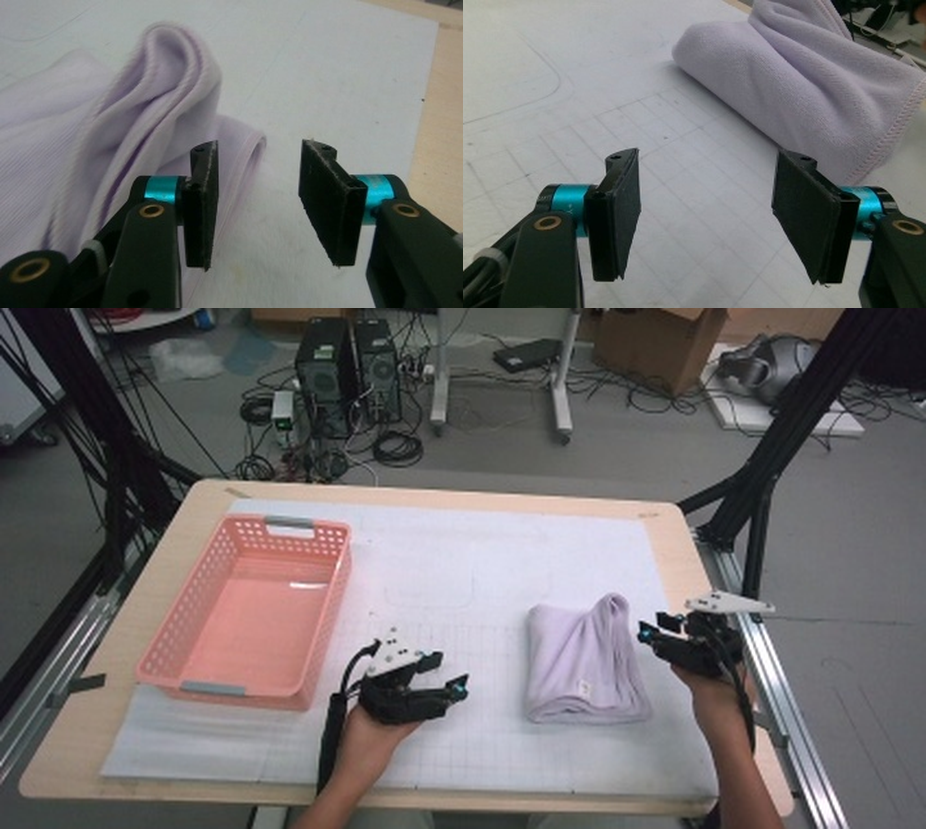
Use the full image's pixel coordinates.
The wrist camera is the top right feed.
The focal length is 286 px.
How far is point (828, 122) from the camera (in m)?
0.183
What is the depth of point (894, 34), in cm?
275.6
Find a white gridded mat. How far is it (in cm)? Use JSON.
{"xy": [500, 79], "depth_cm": 20.4}
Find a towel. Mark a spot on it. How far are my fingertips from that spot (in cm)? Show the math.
Where the fingertips would meet: pixel (703, 176), depth: about 11.4 cm
Towel: pixel (807, 84), depth: about 19.7 cm
Forward = object depth - fingertip depth = 19.7 - 11.4 = 8.3 cm
Right of the fingertips: about 7.9 cm
Down from the fingertips: about -5.8 cm
Straight-line distance = sqrt(forward^2 + right^2 + down^2) = sqrt(8.3^2 + 7.9^2 + (-5.8)^2) = 12.8 cm
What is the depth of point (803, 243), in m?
0.085
